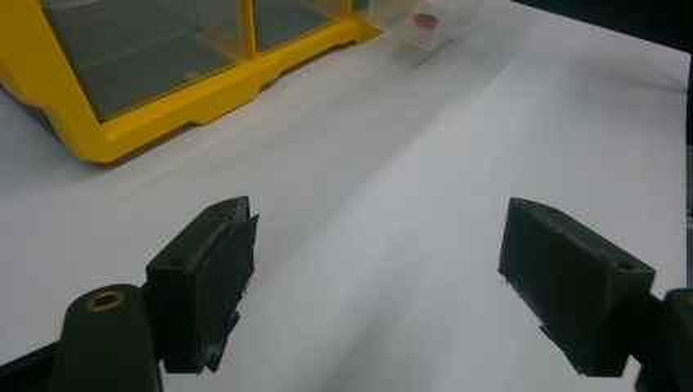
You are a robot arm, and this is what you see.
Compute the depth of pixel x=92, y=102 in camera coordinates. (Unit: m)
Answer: 0.20 m
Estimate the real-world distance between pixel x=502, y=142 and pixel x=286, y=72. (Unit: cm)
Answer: 19 cm
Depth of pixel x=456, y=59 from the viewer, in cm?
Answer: 36 cm
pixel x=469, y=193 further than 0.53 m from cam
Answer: no
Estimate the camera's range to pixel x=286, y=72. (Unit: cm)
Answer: 31 cm
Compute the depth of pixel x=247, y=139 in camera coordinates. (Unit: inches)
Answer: 10 in
